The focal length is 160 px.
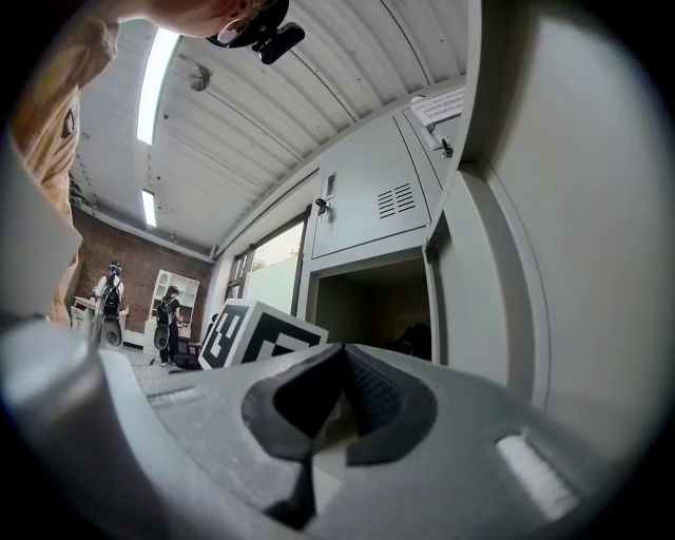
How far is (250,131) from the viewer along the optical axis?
121.7cm

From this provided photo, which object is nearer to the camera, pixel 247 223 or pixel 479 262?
pixel 479 262

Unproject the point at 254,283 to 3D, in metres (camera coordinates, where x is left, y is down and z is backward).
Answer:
(1.419, 0.278, -2.462)

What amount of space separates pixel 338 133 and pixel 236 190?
1663 millimetres

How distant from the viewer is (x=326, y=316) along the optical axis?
0.375 metres

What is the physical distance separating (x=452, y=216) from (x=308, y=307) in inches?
11.98

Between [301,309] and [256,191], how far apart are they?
2.360m

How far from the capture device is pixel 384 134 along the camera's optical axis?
1.163ft

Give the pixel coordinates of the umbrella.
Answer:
[411, 341]

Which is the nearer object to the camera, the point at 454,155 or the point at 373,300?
the point at 454,155

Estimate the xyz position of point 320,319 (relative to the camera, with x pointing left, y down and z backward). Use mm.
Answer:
(45, 120, -351)

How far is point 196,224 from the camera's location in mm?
2708

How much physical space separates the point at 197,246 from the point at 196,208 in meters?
1.732

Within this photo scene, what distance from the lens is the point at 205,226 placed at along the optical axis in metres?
2.800

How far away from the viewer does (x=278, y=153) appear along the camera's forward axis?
1.507 m

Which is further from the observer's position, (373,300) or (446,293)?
(373,300)

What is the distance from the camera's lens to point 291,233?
86.22 inches

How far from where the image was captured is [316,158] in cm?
139.9
